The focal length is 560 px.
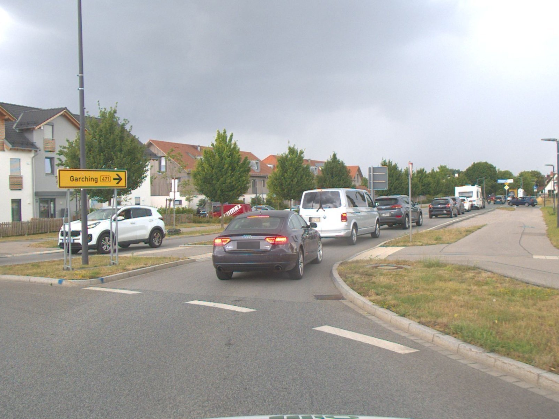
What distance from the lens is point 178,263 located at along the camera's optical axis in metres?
15.4

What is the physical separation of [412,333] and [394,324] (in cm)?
53

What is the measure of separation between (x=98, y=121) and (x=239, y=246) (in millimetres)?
22420

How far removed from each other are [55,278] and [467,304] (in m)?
8.50

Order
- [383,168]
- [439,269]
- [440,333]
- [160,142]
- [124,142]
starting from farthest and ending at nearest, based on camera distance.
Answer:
1. [160,142]
2. [383,168]
3. [124,142]
4. [439,269]
5. [440,333]

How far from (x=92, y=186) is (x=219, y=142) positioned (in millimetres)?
27699

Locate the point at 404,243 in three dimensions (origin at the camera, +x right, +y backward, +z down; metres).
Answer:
(4.13, -18.53, 1.07)

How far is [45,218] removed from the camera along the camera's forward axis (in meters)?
43.0

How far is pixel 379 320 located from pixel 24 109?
47.1 m

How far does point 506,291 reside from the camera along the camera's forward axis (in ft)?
29.7

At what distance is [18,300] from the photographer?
9.62 meters

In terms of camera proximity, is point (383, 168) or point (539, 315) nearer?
point (539, 315)

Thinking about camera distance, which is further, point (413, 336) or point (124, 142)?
point (124, 142)

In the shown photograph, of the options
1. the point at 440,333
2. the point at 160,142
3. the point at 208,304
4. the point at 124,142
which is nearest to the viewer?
the point at 440,333

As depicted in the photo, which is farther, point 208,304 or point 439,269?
point 439,269

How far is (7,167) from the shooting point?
41.3 metres

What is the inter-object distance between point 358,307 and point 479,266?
4787mm

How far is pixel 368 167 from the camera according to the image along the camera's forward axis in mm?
73162

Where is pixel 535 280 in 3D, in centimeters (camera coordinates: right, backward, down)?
(453, -997, 120)

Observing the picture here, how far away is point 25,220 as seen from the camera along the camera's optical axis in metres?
43.2

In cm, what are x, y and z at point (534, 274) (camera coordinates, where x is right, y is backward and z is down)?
(490, -1082, 119)

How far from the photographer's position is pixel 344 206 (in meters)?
19.2

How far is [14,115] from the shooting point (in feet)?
136
